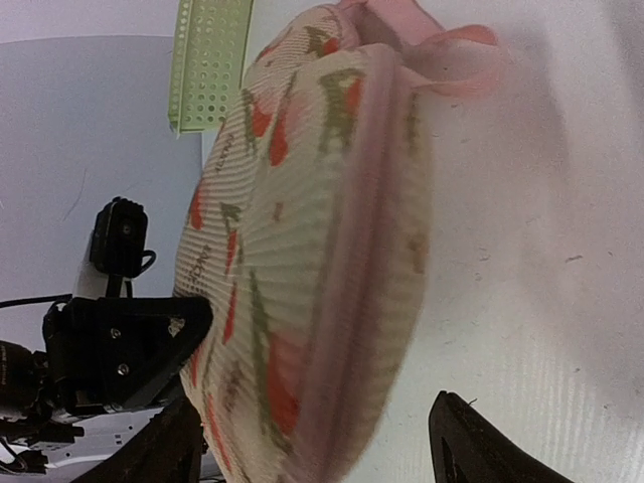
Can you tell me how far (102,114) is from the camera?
60.9 cm

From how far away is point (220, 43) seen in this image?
1.300ft

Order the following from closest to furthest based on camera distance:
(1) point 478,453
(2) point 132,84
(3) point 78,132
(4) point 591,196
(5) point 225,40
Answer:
(1) point 478,453
(4) point 591,196
(5) point 225,40
(3) point 78,132
(2) point 132,84

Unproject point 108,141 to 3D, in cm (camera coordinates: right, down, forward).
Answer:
(-43.5, -21.3, 61.7)

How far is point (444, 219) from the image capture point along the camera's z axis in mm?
162

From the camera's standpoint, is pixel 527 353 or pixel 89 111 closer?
pixel 527 353

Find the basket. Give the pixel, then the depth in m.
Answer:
(210,60), 0.401 m

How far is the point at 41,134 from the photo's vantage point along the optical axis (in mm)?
542

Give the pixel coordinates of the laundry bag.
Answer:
(302, 231)

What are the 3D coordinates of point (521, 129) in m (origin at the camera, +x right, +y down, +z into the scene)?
(0.084, -0.046, 0.118)

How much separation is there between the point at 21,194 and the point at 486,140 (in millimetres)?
781

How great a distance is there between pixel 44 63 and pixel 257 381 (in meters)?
0.85

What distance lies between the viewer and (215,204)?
170mm

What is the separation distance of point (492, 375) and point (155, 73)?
2.678 ft

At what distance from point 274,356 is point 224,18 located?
17.71 inches

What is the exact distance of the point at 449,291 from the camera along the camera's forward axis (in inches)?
6.34

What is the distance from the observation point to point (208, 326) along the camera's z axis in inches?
6.17

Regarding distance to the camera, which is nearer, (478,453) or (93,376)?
(478,453)

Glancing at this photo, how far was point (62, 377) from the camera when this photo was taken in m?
0.15
